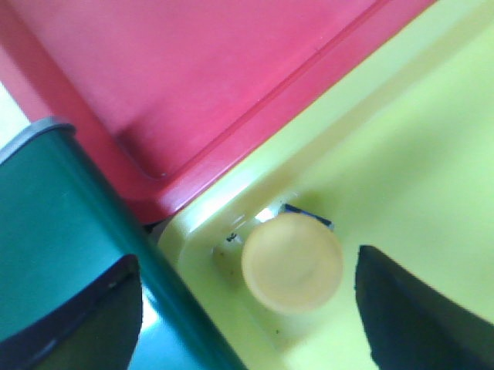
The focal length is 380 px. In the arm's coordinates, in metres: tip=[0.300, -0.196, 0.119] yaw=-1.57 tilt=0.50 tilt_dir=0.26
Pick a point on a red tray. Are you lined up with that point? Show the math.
Red tray: at (172, 88)
Going straight down, the gripper lands at: (264, 269)
Offset right in the image ≈ -0.059 m
Offset up in the image ≈ 0.098 m
Image right, in the arm's axes = (cos(yaw), sin(yaw)) = (cos(-1.57), sin(-1.57)) = (0.001, -1.000)
Image up, in the arm's axes = (-sin(yaw), cos(yaw)) = (1.000, 0.001)
Move = offset right × image right + offset up × image up = -0.059 × (0.001, -1.000) + 0.098 × (1.000, 0.001) = (0.098, 0.059) m
Target = tip + move = (0.300, -0.196) + (0.098, 0.059) = (0.398, -0.137) m
Distance to move = √(0.098² + 0.059²) = 0.114 m
Lined up (within 0.02 m)? 0.114 ≥ 0.02, so no
